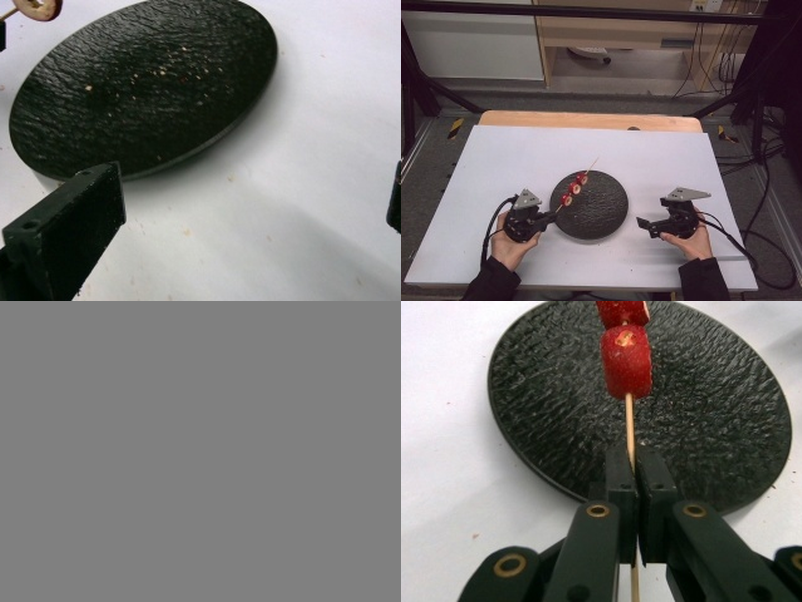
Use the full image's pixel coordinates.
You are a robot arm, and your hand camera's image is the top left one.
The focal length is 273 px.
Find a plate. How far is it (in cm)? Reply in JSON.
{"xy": [139, 80], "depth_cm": 22.0}
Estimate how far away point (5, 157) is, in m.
0.210
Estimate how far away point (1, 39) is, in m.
0.208
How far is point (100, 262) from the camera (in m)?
0.148
